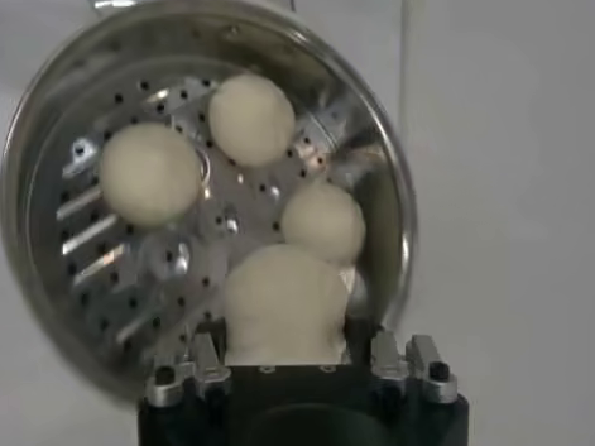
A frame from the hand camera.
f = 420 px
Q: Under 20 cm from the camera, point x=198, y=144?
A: No
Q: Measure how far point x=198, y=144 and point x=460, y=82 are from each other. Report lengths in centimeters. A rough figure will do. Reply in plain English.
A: distance from point x=198, y=144 to point x=460, y=82 is roughly 43 cm
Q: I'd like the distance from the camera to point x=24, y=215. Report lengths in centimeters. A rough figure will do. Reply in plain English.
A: The camera sees point x=24, y=215 at a depth of 25 cm.
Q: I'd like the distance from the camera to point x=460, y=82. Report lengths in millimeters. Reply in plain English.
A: Point x=460, y=82 lies at roughly 613 mm from the camera.
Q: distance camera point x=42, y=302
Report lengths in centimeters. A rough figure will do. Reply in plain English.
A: The distance from the camera to point x=42, y=302 is 24 cm.
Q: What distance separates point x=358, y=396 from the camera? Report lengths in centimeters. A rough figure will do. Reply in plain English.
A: The estimated depth of point x=358, y=396 from the camera is 15 cm.
